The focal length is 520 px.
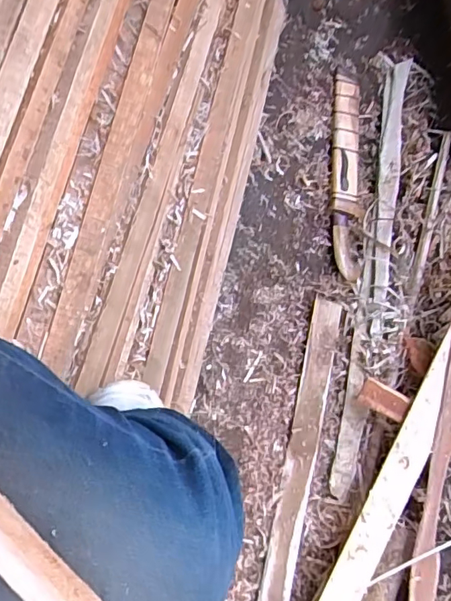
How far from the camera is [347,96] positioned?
1107 millimetres

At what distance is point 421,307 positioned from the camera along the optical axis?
963mm

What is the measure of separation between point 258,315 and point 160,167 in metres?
0.35

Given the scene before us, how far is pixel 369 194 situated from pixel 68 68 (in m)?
0.67

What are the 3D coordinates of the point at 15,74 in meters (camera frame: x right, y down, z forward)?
(-0.226, -0.242, 0.555)

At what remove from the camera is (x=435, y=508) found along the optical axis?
791mm

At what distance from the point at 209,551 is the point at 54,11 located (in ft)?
1.96

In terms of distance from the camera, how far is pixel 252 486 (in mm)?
898

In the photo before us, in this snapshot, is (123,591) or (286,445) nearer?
(123,591)

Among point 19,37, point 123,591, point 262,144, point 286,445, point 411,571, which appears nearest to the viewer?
point 123,591

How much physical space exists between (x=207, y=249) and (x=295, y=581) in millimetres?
575

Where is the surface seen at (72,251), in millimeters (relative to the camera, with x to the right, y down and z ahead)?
(-192, -61, 646)

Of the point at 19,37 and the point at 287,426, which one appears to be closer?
the point at 19,37

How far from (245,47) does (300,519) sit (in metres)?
0.80

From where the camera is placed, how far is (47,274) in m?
0.64

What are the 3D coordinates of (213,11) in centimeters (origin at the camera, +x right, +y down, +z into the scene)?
(-1.8, -44.5, 79.2)

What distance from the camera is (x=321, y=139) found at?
107.3 cm

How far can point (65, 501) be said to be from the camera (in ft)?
0.75

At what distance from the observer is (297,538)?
86.6 cm

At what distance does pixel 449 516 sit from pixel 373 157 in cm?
72.0

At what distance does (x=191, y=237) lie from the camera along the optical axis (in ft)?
2.48

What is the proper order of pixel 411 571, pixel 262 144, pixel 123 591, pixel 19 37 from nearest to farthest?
pixel 123 591
pixel 19 37
pixel 411 571
pixel 262 144
